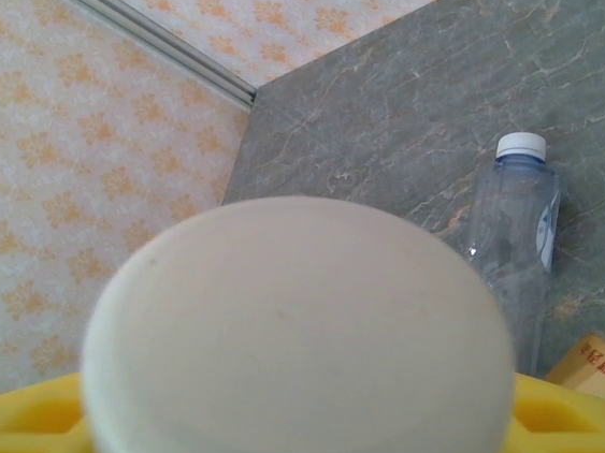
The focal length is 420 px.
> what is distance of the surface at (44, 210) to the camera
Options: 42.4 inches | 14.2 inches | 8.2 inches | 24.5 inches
24.5 inches
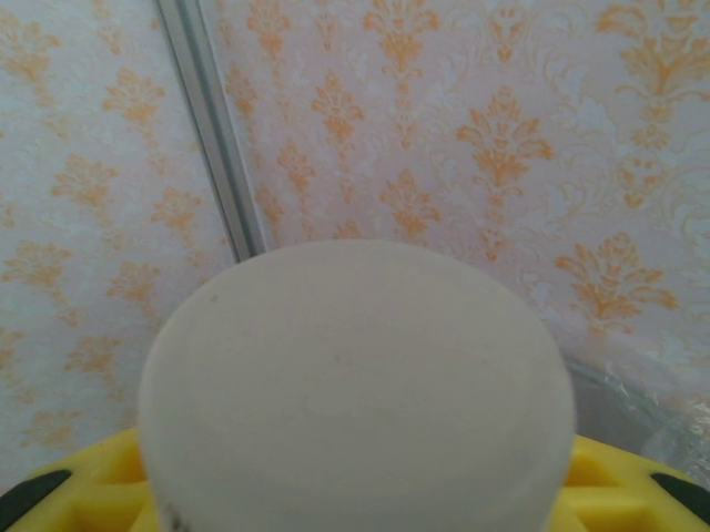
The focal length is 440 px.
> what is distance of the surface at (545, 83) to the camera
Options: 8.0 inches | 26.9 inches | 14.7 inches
8.0 inches
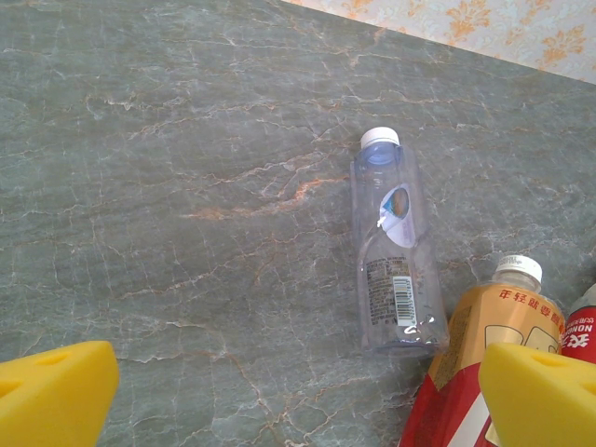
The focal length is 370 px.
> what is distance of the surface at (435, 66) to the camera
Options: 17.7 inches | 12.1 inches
17.7 inches
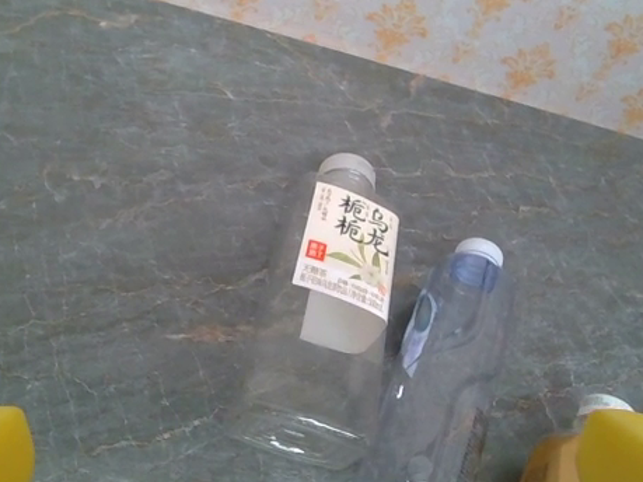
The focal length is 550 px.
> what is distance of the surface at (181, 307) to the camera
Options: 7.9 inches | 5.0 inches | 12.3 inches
12.3 inches
